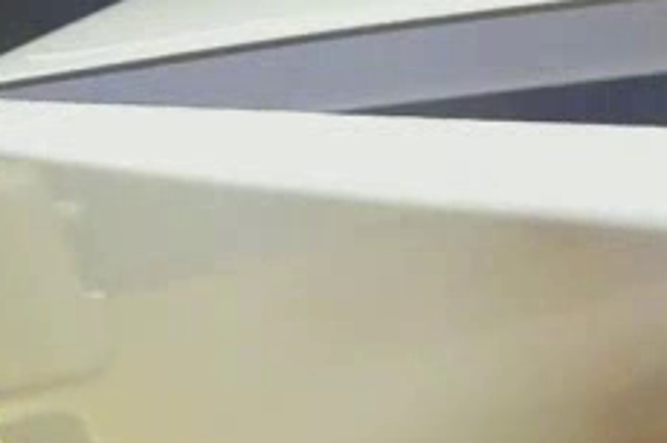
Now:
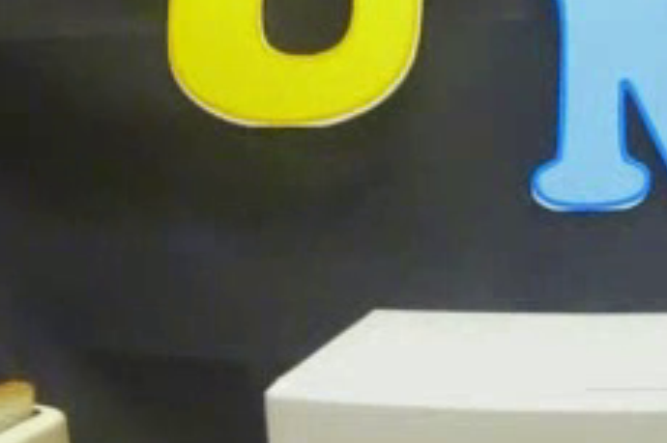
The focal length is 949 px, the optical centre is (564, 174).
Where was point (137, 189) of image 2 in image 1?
out of view
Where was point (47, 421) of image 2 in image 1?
out of view
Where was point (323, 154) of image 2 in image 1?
out of view
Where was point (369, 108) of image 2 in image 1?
out of view
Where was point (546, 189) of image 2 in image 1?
out of view
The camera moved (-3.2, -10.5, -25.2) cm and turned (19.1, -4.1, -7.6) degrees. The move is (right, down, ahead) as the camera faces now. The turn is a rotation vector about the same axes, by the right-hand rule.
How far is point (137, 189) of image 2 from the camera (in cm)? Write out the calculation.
Match in image 1: out of view, so can't triangulate
Estimated depth: about 88.2 cm
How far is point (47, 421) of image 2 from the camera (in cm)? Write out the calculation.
Match in image 1: out of view, so can't triangulate
Estimated depth: about 63.7 cm
